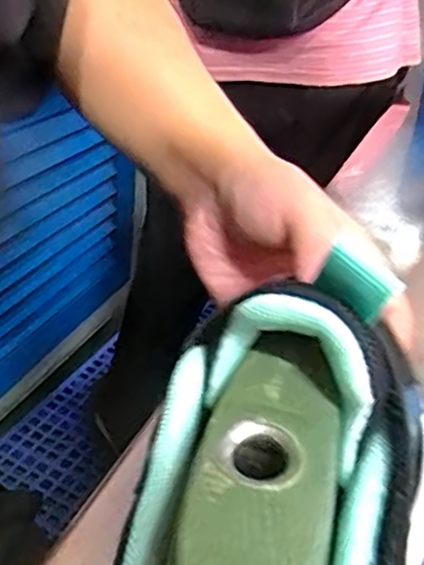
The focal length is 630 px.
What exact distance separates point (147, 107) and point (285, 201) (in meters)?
0.104

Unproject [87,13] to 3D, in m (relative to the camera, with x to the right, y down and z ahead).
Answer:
(-0.072, -0.156, 0.354)

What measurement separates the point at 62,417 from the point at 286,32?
0.824 meters

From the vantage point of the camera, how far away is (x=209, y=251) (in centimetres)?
33.0

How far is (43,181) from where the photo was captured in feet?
3.742

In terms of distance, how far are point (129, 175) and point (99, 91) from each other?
3.346ft

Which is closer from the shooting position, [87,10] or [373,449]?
[373,449]

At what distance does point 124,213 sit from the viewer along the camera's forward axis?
1.416m

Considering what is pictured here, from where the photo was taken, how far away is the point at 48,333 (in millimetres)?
1322

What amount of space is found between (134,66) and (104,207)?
3.284ft

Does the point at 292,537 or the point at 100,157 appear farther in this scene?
the point at 100,157

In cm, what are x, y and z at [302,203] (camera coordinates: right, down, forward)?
(4.2, -3.8, 30.0)

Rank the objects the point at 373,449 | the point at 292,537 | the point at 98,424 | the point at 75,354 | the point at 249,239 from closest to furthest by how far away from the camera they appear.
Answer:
the point at 292,537
the point at 373,449
the point at 249,239
the point at 98,424
the point at 75,354

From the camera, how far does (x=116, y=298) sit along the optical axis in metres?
1.321

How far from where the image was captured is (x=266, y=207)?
298 millimetres

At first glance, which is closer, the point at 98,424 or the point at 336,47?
the point at 336,47

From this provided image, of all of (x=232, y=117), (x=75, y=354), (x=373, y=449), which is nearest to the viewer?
(x=373, y=449)

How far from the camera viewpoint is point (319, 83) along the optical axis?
0.820 meters

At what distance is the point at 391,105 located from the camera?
921 mm

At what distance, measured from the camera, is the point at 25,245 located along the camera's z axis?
1221mm

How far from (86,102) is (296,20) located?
0.496 meters

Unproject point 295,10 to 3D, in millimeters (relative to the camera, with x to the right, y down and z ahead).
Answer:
(104, -339, 779)

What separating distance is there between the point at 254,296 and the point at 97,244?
123.5cm
